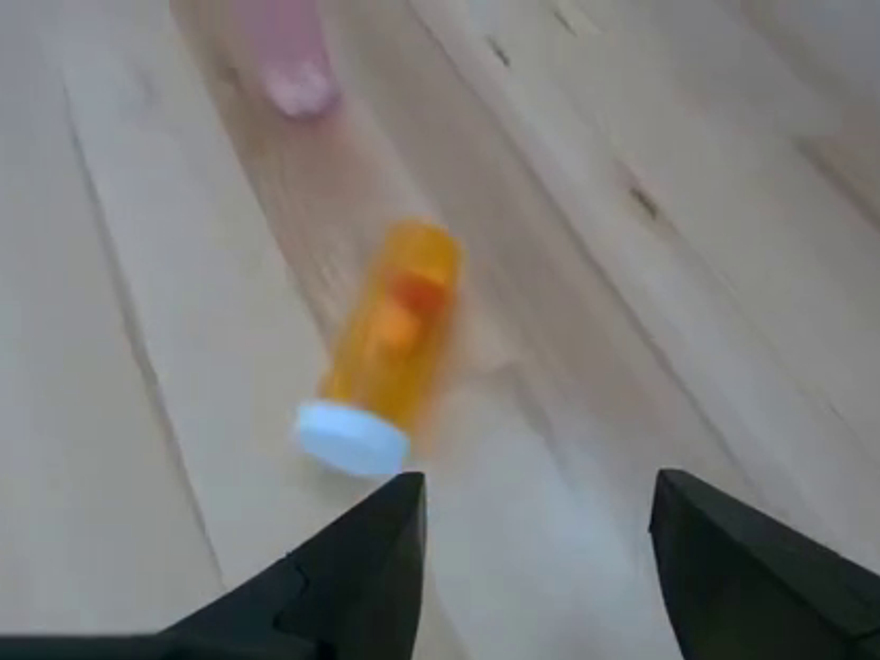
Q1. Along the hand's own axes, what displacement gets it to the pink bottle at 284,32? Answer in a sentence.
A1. Shift 6.5 cm to the left, 8.1 cm up and 11.6 cm forward.

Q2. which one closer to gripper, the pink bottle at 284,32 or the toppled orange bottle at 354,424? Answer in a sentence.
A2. The toppled orange bottle is nearer.

